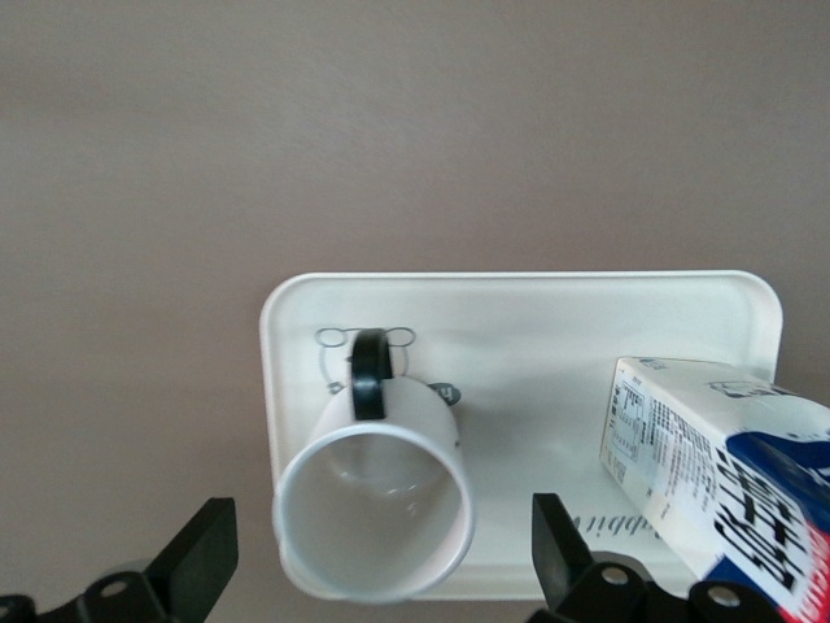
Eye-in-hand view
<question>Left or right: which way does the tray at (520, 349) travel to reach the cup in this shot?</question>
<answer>left</answer>
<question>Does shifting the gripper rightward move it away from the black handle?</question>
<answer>yes</answer>
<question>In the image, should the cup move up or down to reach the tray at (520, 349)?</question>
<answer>up</answer>
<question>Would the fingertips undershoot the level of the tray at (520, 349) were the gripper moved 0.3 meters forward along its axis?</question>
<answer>no</answer>
